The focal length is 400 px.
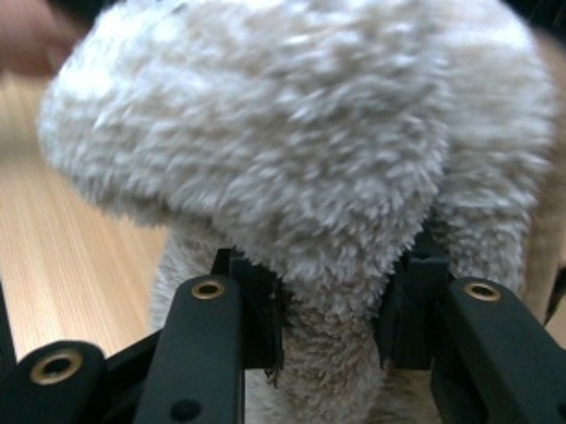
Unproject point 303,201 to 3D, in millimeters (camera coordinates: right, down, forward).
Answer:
(4, -2, 72)

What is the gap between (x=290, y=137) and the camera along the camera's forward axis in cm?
6.9

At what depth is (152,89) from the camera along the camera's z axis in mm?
73

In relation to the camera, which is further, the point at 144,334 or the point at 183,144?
the point at 144,334

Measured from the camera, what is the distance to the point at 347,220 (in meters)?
0.074

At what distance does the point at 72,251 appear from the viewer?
28.6cm

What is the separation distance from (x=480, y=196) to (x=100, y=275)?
0.259m

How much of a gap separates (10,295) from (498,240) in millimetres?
287

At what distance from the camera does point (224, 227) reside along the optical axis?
0.076 metres

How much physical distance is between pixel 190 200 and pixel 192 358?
1.15 inches

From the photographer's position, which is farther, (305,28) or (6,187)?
(6,187)

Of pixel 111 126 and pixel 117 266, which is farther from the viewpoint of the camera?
pixel 117 266

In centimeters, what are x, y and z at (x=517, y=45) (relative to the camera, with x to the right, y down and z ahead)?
(4.6, -3.3, 7.8)

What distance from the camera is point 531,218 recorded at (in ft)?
0.292

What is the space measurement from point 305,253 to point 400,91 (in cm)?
3.4

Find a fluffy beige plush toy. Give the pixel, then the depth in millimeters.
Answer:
(306, 155), 69 millimeters

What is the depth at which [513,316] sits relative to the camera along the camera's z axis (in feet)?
0.212

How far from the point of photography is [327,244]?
0.075m
